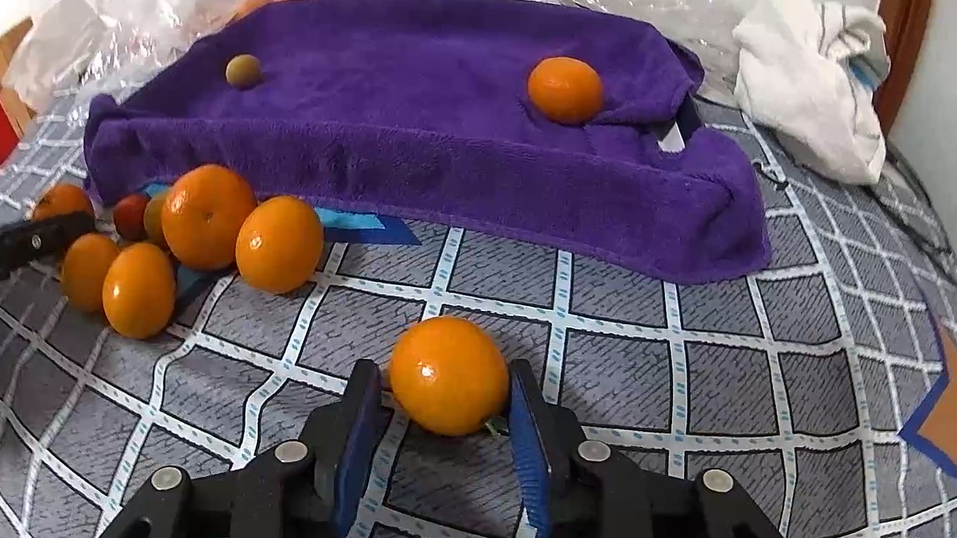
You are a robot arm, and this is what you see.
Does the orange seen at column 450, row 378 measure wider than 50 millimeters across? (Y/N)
N

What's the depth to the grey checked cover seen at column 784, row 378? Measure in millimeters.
Approx. 110 millimeters

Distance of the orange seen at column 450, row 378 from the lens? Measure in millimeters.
Approx. 105 millimeters

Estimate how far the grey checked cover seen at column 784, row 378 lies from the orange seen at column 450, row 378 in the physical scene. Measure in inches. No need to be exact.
Approx. 5 inches

